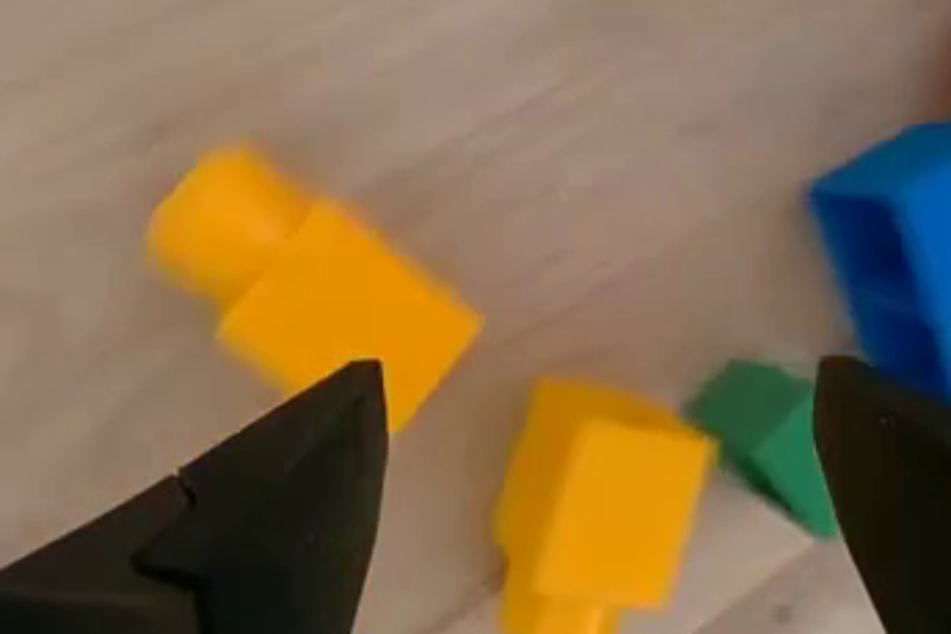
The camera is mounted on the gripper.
Q: To push the green block near x=753, y=403 out of the shot without it ever being centred, should the camera turn left or right?
A: left
Q: If the arm slides the small orange block near x=594, y=516 to the right in the image, does that move it toward or away from the green block near x=753, y=403?
A: toward
